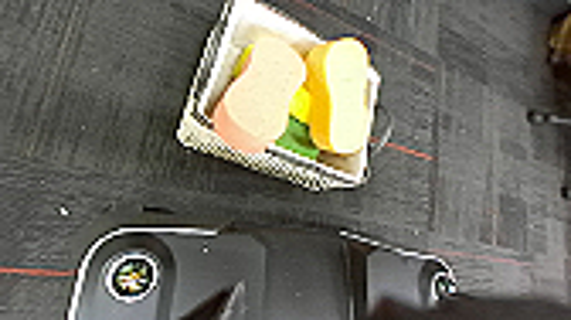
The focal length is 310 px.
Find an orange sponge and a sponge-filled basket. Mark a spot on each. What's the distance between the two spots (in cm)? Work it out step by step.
Orange sponge: at (249, 117), depth ≈ 49.0 cm
Sponge-filled basket: at (253, 22), depth ≈ 63.1 cm
Offset in the image plane ≈ 22.2 cm
Depth offset = 63.1 - 49.0 = 14.1 cm
Straight-line distance = √(offset in the image plane² + depth offset²) = √(22.2² + 14.1²) = 26.3 cm
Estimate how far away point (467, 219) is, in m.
1.083
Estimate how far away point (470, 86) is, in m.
1.178
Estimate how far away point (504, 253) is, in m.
1.158
